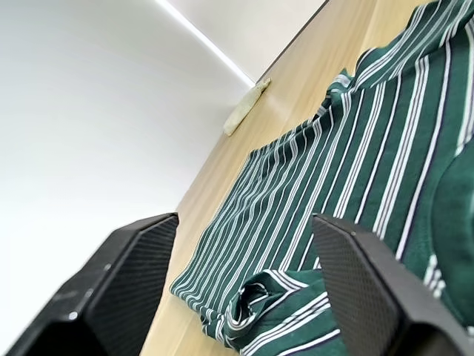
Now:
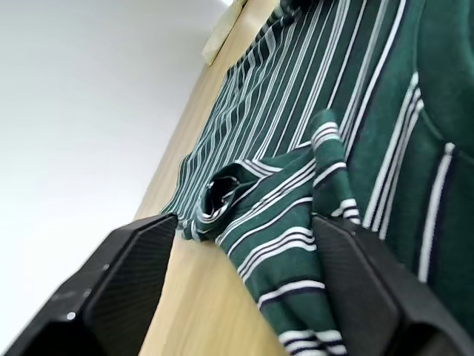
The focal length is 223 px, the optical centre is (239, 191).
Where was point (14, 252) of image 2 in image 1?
[27, 297]
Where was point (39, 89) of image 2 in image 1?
[85, 149]
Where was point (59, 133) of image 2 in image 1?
[94, 188]
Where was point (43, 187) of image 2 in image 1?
[68, 235]
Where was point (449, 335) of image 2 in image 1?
on the gripper
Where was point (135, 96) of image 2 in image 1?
[164, 159]
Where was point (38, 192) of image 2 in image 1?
[63, 240]
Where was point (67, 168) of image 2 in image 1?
[93, 220]
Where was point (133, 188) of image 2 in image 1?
hidden
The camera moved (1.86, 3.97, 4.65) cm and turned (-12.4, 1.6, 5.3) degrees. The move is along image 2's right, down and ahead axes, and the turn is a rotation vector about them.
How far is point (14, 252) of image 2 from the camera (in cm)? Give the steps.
Same point in image 1: (27, 297)
Lens distortion: small
Without the rotation = (27, 297) rotated by (12.4, -1.6, -5.3) degrees = (41, 262)
Shift in x = 41 − 14 = 27 px
Pixels from centre = 41 − 239 = -198 px
Depth = (focal length × move right − pixels from centre × move ahead) ÷ shift = (223 × 1.86 − (-198) × 4.65) ÷ 27 = (414.78 − (-920.7)) ÷ 27 = 1335.48 ÷ 27 = 49.5 cm
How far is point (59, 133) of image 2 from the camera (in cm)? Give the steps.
Same point in image 1: (94, 188)
Lens distortion: small
Without the rotation = (94, 188) rotated by (12.4, -1.6, -5.3) degrees = (80, 153)
Shift in x = 80 − 59 = 21 px
Pixels from centre = 80 − 239 = -159 px
Depth = (focal length × move right − pixels from centre × move ahead) ÷ shift = (223 × 1.86 − (-159) × 4.65) ÷ 21 = (414.78 − (-739.35)) ÷ 21 = 1154.13 ÷ 21 = 55.0 cm
